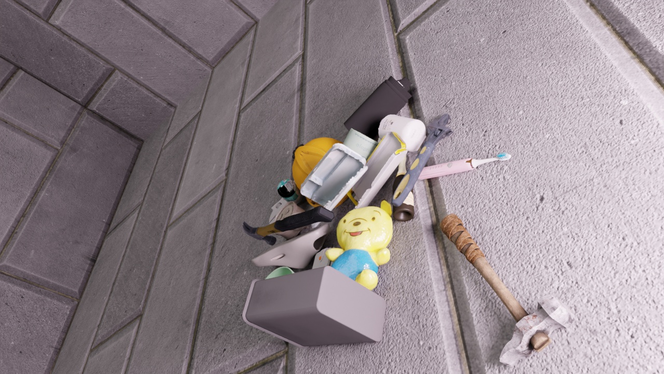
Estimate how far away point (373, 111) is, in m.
1.224
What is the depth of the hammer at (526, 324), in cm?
79.9
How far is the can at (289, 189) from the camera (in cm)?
137.1
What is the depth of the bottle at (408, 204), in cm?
107.5
